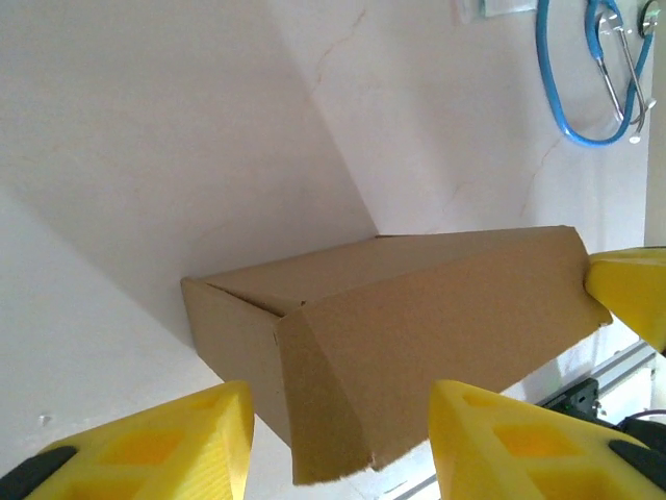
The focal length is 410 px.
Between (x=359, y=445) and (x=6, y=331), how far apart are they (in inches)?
7.69

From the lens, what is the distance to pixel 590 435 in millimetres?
65

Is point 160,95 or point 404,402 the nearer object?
point 404,402

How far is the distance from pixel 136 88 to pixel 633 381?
76.8 centimetres

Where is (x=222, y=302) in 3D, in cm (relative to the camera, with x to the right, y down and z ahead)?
(-4.8, 2.3, 17.7)

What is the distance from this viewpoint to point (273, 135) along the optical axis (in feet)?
0.886

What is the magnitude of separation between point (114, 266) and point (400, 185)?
0.215 m

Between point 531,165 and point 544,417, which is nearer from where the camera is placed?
point 544,417

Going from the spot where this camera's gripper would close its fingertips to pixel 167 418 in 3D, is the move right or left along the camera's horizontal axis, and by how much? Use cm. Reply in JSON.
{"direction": "left", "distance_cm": 3.1}

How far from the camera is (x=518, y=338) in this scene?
0.154 m

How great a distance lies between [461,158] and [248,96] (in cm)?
20.4

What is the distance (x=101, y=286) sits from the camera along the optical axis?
22.4 centimetres

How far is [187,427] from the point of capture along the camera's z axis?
70 mm

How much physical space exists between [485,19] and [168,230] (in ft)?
1.100

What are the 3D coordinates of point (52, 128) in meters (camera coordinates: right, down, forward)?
(-0.142, -0.061, 0.205)

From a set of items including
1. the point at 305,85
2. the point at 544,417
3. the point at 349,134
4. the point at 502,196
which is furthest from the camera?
the point at 502,196

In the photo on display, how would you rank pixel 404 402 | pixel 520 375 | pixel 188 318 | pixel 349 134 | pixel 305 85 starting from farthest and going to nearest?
1. pixel 349 134
2. pixel 305 85
3. pixel 188 318
4. pixel 520 375
5. pixel 404 402

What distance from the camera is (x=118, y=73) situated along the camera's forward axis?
0.218 meters

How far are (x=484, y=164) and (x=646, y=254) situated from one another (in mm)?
214

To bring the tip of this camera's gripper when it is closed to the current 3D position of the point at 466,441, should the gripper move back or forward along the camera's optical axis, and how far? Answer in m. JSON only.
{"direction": "back", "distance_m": 0.025}

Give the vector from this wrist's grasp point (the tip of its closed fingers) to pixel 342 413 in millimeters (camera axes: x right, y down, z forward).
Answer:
(1, 10, 18)

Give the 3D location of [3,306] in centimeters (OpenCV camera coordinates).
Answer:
(-16.4, 2.8, 20.1)

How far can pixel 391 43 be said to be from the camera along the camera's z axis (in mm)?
316

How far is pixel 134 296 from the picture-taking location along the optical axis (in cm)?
23.3

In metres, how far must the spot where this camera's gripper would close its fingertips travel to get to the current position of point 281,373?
0.030

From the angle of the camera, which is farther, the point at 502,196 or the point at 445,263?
the point at 502,196

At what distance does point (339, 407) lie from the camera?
11.2 cm
